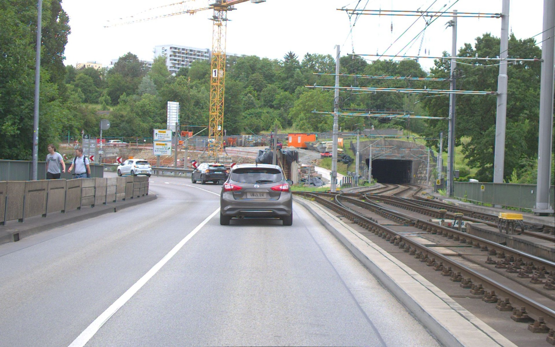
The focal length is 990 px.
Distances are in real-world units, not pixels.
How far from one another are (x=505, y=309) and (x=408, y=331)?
2014 millimetres

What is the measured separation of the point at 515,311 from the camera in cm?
1043

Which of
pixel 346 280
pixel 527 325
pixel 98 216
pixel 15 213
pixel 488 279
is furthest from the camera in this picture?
pixel 98 216

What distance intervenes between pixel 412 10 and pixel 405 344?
35552mm

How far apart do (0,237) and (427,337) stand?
386 inches

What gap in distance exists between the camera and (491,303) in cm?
1112

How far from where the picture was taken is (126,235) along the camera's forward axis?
789 inches

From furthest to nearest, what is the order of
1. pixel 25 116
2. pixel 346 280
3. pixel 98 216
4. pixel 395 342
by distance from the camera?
pixel 25 116
pixel 98 216
pixel 346 280
pixel 395 342

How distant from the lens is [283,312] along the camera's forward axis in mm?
9940

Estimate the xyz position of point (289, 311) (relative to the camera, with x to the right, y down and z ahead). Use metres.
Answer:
(0.14, 1.42, 10.03)

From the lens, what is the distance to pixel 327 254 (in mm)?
16646

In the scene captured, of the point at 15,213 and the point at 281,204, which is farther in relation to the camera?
the point at 281,204

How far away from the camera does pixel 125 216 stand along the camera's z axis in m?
26.9

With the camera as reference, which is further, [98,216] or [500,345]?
[98,216]

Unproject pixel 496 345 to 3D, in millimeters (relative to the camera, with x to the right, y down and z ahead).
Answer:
(1720, 1353, 7701)

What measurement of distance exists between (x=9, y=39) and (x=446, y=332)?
2648 centimetres

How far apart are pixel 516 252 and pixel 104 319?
31.2 feet

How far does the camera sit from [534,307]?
33.3 ft

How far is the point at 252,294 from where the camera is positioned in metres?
11.3

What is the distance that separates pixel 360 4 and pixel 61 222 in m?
24.5

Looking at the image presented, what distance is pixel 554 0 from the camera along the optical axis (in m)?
31.6

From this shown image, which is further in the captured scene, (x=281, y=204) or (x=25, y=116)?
(x=25, y=116)

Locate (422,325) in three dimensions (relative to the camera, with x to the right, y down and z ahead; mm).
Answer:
(1382, 1451, 9308)
